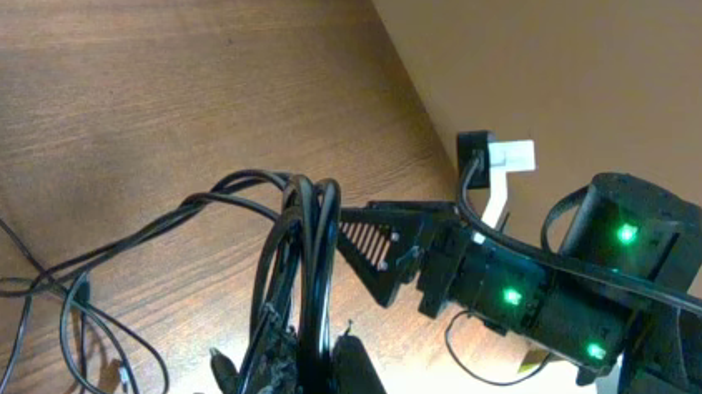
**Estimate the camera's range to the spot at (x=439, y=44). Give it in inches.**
38.2 inches

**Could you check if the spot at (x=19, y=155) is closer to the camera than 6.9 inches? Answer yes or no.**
no

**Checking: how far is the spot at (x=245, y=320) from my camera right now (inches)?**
21.7 inches

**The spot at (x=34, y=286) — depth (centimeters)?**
41.0 centimeters

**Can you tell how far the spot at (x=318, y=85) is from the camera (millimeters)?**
785 millimeters

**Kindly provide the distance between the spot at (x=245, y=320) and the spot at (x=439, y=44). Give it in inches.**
25.2 inches

